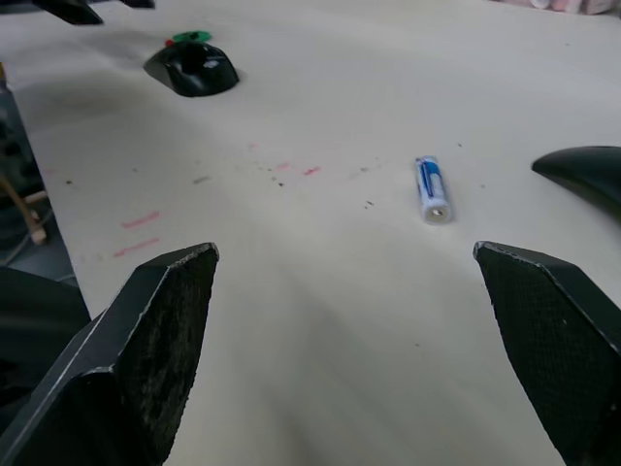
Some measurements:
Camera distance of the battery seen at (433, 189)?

0.192 m.

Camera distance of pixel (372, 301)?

0.148 m.

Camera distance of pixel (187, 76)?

0.320 m.

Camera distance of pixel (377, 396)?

0.119 m.

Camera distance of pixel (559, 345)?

0.068 m.

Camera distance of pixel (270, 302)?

0.150 m.

